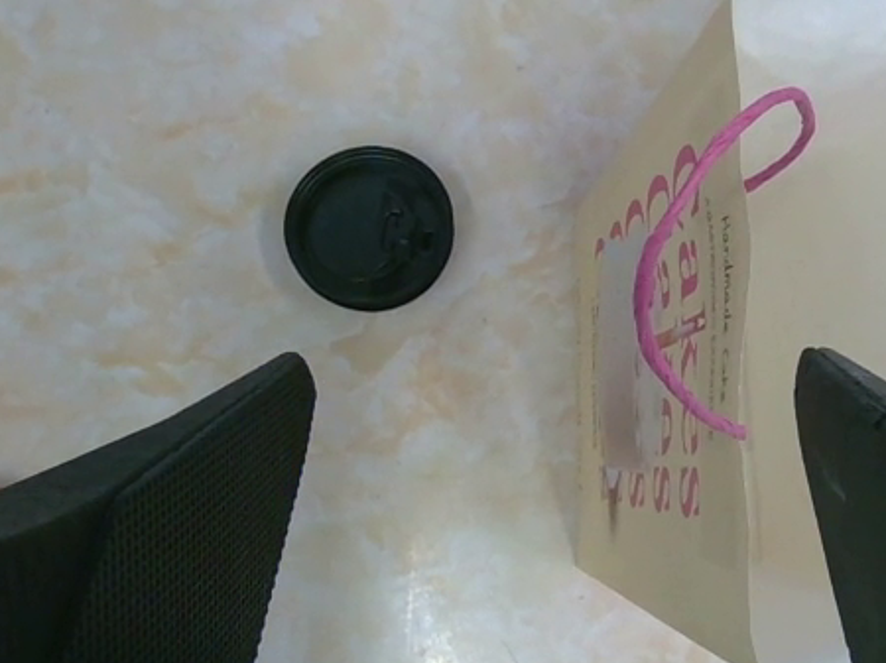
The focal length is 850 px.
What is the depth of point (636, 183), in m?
0.376
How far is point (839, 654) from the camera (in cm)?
22.8
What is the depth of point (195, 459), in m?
0.101
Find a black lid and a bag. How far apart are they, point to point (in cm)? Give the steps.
Black lid: pixel (369, 215), depth ≈ 48.4 cm
Bag: pixel (867, 241), depth ≈ 30.5 cm
Difference across the image ≈ 21.8 cm
Depth difference = 48.4 − 30.5 = 17.9 cm
Distance = √(difference across the image² + depth difference²) = √(21.8² + 17.9²) = 28.2 cm
